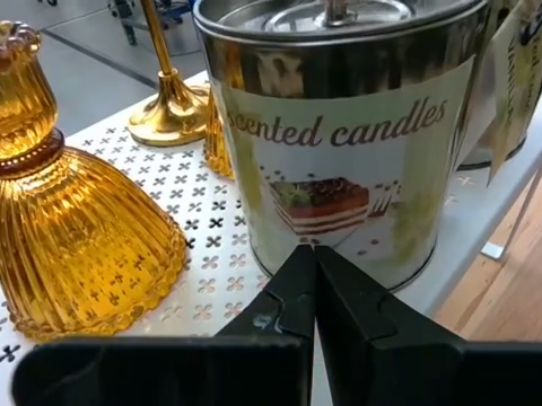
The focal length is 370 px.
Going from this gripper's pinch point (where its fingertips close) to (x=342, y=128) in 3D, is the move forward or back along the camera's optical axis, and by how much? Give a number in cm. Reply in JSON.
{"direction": "back", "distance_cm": 2.4}

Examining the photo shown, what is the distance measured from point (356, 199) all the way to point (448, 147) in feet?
0.104

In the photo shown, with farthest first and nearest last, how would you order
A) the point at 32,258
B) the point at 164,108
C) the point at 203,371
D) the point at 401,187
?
the point at 164,108 → the point at 32,258 → the point at 401,187 → the point at 203,371

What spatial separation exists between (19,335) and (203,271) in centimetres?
7.0

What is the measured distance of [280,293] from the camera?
0.075 metres

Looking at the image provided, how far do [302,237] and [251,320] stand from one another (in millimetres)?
47

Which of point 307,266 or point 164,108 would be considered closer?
point 307,266

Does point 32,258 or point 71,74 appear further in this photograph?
point 71,74

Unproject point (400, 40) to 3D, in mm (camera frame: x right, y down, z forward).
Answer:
(26, -33, 73)

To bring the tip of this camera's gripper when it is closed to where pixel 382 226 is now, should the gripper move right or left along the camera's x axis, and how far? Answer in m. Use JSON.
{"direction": "right", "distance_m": 0.019}

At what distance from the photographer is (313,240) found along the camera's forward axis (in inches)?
4.20

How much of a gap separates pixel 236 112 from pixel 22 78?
58mm

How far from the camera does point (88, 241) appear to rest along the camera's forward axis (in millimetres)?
122

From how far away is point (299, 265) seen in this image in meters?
0.090

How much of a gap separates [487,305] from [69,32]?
4.432 meters

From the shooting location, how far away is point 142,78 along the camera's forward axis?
2.727m

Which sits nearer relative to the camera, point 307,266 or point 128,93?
point 307,266

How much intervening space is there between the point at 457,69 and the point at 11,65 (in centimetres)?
11.1

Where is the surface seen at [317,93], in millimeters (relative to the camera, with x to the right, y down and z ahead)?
(10, -24, 79)

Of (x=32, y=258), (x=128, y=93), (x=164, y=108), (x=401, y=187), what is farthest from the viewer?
(x=128, y=93)

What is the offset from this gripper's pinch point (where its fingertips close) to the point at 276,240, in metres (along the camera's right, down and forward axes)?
(-0.011, -0.008, 0.007)

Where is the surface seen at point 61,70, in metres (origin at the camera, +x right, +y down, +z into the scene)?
(-1.723, -1.093, 3.040)

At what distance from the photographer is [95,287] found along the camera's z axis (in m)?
0.125

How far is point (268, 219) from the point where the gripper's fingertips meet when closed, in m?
0.020

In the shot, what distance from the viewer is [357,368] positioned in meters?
0.064

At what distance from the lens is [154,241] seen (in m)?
0.139

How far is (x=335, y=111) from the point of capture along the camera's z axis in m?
0.082
